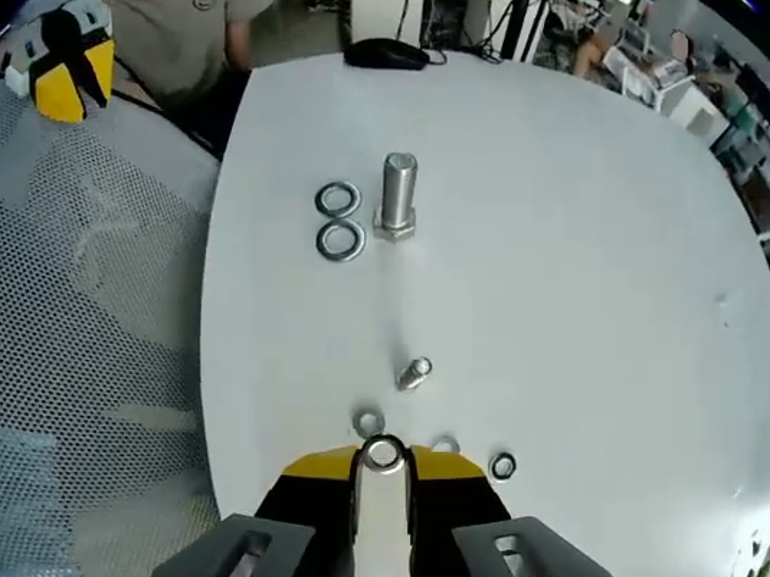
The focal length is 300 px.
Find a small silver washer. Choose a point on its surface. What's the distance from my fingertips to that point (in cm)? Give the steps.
Where the fingertips would meet: at (395, 437), depth ≈ 12.8 cm
Small silver washer: at (336, 187), depth ≈ 23.3 cm
Ahead = object depth - fingertip depth = 23.3 - 12.8 = 10.5 cm
Right of the fingertips ≈ -3.9 cm
Down from the fingertips ≈ -15.8 cm
Straight-line distance = sqrt(ahead^2 + right^2 + down^2) = sqrt(10.5^2 + (-3.9)^2 + (-15.8)^2) = 19.4 cm
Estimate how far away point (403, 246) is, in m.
0.217
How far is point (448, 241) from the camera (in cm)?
21.8
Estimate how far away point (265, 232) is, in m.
0.223
